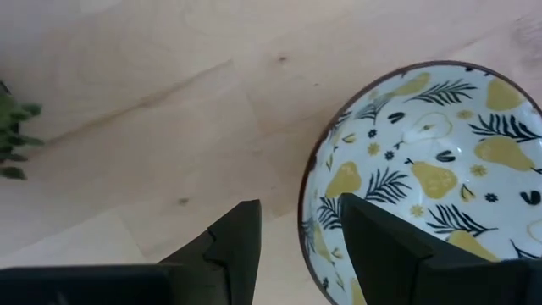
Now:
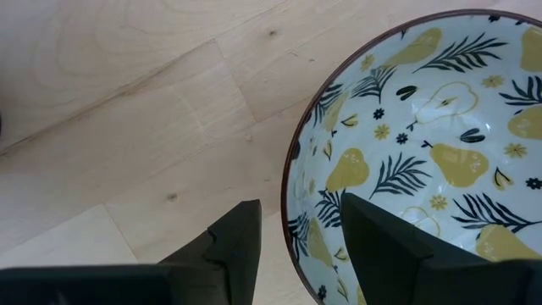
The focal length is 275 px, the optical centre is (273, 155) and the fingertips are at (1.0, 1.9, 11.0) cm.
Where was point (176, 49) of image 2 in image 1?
[195, 67]
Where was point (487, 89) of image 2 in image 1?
[459, 120]
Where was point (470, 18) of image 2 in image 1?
[451, 67]
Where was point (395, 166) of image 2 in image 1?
[382, 178]
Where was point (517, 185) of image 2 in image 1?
[478, 199]
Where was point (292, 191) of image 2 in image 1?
[307, 199]
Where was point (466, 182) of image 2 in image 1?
[439, 194]
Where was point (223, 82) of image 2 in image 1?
[237, 99]
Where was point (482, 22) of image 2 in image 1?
[460, 71]
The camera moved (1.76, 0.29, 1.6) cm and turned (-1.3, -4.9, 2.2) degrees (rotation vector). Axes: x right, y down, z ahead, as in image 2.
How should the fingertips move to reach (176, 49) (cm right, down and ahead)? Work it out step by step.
Same point in image 1: (195, 67)
Lens distortion: small
With the camera's turn undone = (195, 67) rotated by (1.3, 4.9, -2.2) degrees = (216, 65)
Parallax in x = 216 - 176 = 40 px
Pixels from centre = 216 - 273 = -57 px
Depth = (focal length * move right - pixels from centre * move ahead) / parallax = (275 * 1.76 - (-57) * 1.6) / 40 = (484 - (-91.2)) / 40 = 575.2 / 40 = 14.4 cm
Right of the camera = (x - centre x) * depth / focal length = (176 - 273) * 14.4 / 275 = -5.1 cm
Down from the camera = (y - centre y) * depth / focal length = (49 - 155) * 14.4 / 275 = -5.6 cm
From the fingertips = (right, down, depth) - fingertips = (-5.1, -5.6, 14.4) - (1.0, 1.9, 11.0) = (-6.1, -7.5, 3.4) cm
Between the fingers? no
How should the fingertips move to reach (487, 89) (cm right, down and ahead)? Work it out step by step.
Same point in image 1: (459, 120)
Lens distortion: small
With the camera's turn undone = (459, 120) rotated by (1.3, 4.9, -2.2) degrees = (494, 103)
Parallax in y = 103 - 89 = 14 px
Pixels from centre = 103 - 155 = -52 px
Depth = (focal length * move down - pixels from centre * move ahead) / parallax = (275 * 0.29 - (-52) * 1.6) / 14 = (79.75 - (-83.2)) / 14 = 162.95 / 14 = 11.6 cm
Right of the camera: about 9.2 cm
Down from the camera: about -2.8 cm
From the fingertips = (right, down, depth) - fingertips = (9.2, -2.8, 11.6) - (1.0, 1.9, 11.0) = (8.2, -4.7, 0.6) cm
Between the fingers? no
